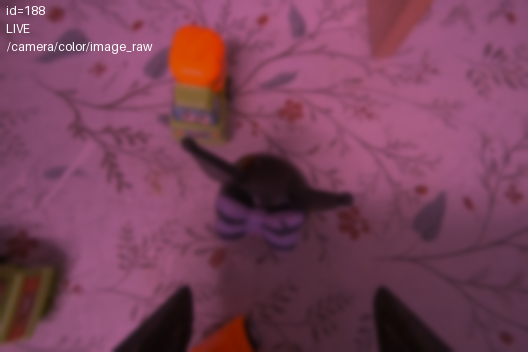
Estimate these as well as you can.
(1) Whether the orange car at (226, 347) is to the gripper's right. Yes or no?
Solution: no
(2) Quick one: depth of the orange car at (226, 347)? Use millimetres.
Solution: ~90 millimeters
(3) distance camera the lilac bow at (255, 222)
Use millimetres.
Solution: ~69 millimeters
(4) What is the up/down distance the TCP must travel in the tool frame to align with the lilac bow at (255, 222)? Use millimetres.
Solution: up: 44 millimeters
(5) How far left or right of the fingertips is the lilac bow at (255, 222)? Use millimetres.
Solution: left: 8 millimeters
